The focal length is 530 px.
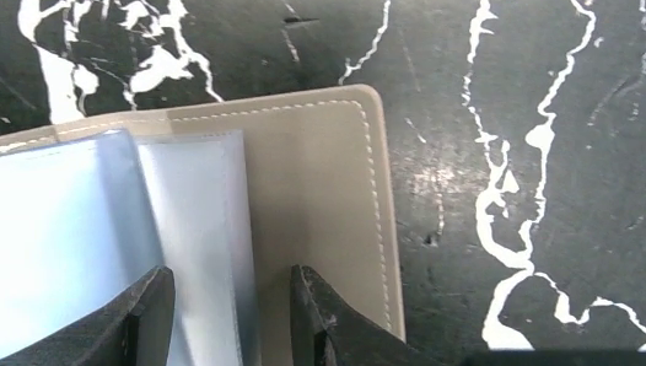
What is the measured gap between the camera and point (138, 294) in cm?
11.4

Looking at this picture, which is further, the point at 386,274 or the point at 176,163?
the point at 386,274

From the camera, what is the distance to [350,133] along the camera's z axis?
0.161 m

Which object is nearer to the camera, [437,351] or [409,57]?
[409,57]

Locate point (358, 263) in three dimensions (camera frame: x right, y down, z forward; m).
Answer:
(0.011, 0.026, 0.173)

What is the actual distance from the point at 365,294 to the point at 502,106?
7.1 cm

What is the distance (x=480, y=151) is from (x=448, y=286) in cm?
4.5

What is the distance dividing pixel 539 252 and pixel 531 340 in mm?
32

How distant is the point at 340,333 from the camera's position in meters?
0.092

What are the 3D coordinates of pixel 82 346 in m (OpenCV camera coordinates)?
(-0.039, 0.026, 0.081)

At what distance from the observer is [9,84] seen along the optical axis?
0.156 meters

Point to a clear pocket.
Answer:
(206, 236)

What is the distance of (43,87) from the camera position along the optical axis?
0.514 ft

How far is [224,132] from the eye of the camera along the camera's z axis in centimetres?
16.0

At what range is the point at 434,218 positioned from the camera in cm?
16.9

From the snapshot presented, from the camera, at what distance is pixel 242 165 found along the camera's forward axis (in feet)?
0.528

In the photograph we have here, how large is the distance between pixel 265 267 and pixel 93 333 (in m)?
0.088
